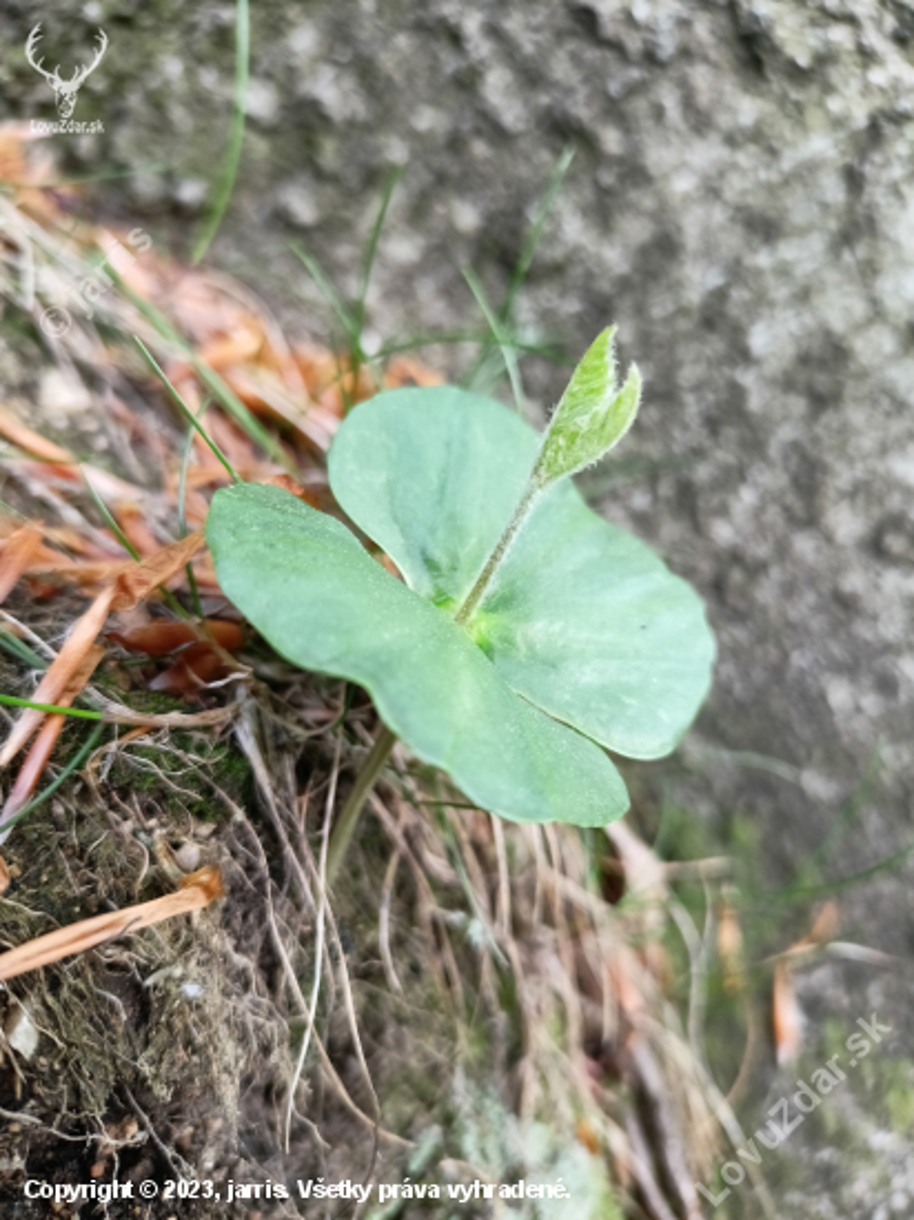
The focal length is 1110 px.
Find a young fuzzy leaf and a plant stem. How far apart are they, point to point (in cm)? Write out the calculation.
Young fuzzy leaf: at (588, 413), depth ≈ 7.6 cm
Plant stem: at (358, 801), depth ≈ 8.6 cm
Difference across the image ≈ 3.3 cm
Depth difference = 8.6 - 7.6 = 1.0 cm
Total distance = sqrt(difference across the image^2 + depth difference^2) = sqrt(3.3^2 + 1.0^2) = 3.4 cm
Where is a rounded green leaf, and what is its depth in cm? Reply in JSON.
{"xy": [402, 662], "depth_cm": 7.1}
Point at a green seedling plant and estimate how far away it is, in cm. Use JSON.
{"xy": [478, 600], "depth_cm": 8.4}
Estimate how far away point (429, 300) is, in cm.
12.8
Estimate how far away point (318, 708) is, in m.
0.093
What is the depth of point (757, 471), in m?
0.124
